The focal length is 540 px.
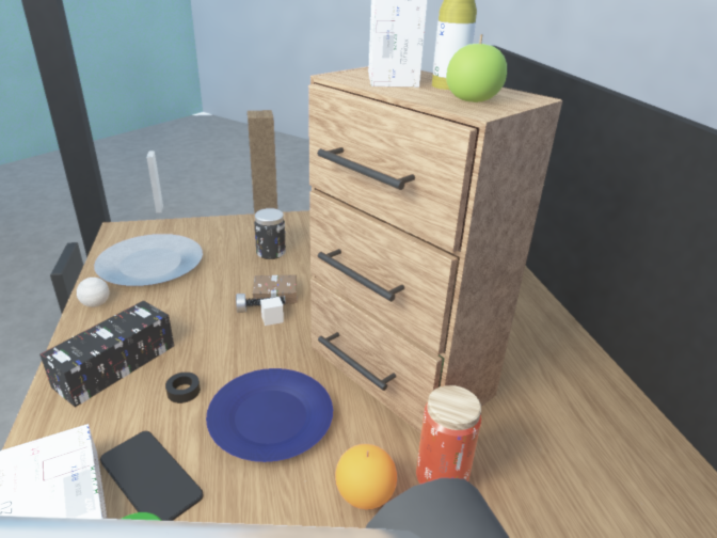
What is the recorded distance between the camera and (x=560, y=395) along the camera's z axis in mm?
910

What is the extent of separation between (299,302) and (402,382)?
1.222 ft

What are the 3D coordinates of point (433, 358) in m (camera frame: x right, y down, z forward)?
(0.101, 0.121, 0.739)

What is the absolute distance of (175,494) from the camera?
704mm

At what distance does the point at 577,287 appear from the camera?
3.551ft

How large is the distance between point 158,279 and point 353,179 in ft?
1.99

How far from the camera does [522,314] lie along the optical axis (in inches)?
43.56

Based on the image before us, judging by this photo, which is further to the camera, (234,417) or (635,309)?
(635,309)

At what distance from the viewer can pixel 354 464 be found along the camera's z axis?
68.3cm

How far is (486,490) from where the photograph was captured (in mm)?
744

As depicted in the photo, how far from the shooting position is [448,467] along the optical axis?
693mm

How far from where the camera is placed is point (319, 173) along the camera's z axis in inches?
30.98

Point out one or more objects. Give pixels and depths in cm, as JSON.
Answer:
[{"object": "box", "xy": [107, 352], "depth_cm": 85.3}, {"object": "plate", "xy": [269, 414], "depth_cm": 83.8}, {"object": "block", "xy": [272, 311], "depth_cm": 102.8}]

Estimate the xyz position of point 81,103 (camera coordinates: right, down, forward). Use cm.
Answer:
(-117.0, -70.1, 223.4)

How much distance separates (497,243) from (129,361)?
0.63 meters

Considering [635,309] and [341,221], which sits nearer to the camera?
[341,221]

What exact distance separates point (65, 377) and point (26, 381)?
136.0 cm

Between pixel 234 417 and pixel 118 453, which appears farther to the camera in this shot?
pixel 234 417
